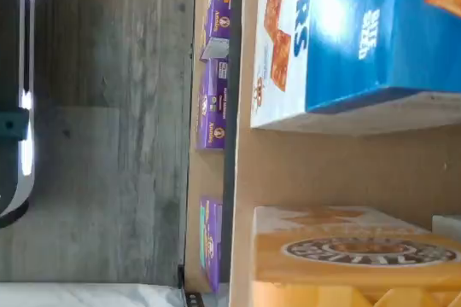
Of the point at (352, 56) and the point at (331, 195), the point at (352, 56) is higher.
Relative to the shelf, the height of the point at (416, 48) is 0.213 m.
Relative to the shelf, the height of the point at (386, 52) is 0.207 m.
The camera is 0.329 m above the shelf.
